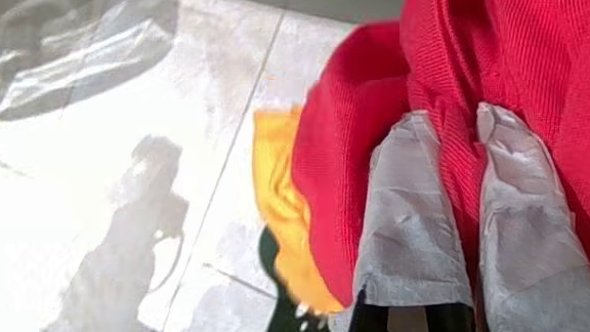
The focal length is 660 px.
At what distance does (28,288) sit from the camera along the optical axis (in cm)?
112.4

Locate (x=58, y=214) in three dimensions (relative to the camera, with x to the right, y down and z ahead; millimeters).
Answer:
(-360, 75, 1116)

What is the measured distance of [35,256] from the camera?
112.7cm

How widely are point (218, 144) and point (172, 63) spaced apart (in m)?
0.16

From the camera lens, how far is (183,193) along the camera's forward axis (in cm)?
100.7

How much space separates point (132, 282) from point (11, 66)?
18.23 inches

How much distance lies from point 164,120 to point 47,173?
0.23m

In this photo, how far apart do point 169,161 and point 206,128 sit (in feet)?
0.25

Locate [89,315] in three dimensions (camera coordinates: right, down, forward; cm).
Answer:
(-29.7, 22.1, 105.6)

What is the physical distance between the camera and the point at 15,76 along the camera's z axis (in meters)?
1.22

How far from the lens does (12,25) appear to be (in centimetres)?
123.9

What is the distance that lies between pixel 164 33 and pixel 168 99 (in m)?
0.11

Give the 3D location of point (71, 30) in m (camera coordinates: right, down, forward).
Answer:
(-0.361, -0.227, 1.170)

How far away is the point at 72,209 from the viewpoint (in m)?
1.11

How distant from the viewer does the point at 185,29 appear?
1054 mm

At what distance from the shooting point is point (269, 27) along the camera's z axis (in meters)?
0.98

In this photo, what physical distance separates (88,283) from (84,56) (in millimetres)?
364

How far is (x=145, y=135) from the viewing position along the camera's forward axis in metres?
1.06
